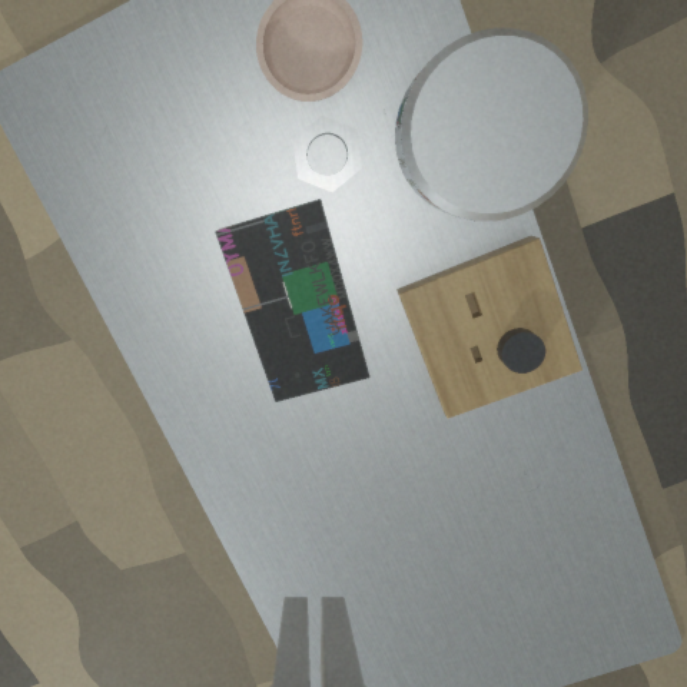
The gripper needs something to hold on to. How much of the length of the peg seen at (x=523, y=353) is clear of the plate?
About 1 cm
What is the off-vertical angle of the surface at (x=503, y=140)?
About 90°
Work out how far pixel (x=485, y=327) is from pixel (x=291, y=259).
About 11 cm
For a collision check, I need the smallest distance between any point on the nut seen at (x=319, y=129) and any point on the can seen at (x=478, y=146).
About 2 cm
